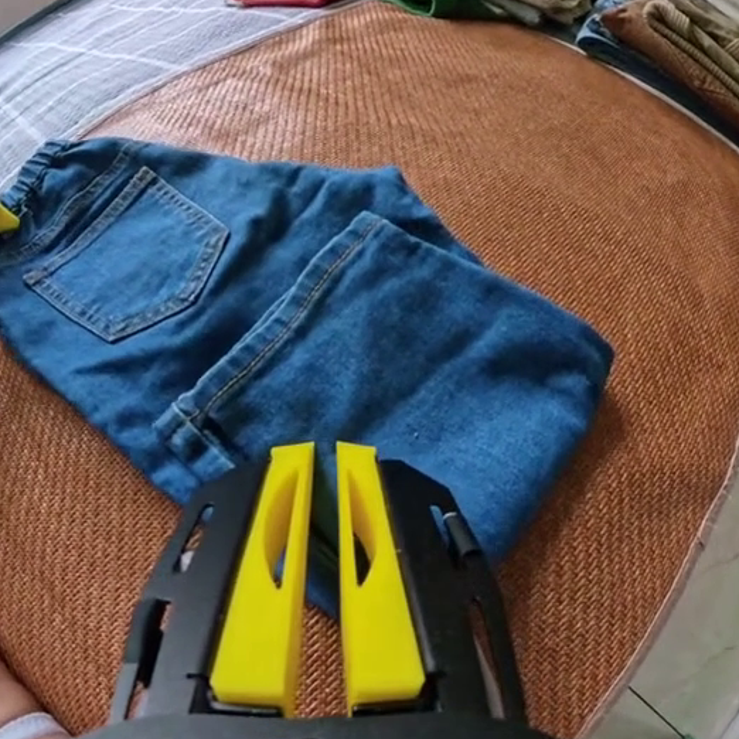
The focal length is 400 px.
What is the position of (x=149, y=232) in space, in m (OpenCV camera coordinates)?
(-0.152, -0.103, 0.251)

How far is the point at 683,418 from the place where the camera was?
0.217 metres

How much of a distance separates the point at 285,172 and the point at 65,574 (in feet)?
0.951

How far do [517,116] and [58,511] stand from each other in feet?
1.679

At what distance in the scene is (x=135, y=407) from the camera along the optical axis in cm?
19.5

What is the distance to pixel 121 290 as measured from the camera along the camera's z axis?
23.1 cm

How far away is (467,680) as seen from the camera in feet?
0.168

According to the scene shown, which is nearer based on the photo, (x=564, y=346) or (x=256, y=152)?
(x=564, y=346)

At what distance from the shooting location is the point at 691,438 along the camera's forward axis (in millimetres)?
210

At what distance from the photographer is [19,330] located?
0.223 meters

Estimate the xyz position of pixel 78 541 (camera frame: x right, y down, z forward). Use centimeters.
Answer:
(-16.6, 9.0, 17.1)

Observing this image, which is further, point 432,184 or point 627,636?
point 432,184

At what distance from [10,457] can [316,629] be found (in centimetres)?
23.0

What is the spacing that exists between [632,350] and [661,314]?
0.052 meters

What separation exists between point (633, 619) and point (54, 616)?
1.094 feet

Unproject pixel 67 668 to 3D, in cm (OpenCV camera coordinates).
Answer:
(-17.0, 15.8, 13.5)

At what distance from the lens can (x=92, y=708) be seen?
12.6cm

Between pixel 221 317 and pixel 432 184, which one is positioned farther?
pixel 432 184

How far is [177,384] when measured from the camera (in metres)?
0.199

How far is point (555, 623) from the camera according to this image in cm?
16.1

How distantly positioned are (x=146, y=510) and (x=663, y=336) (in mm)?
349
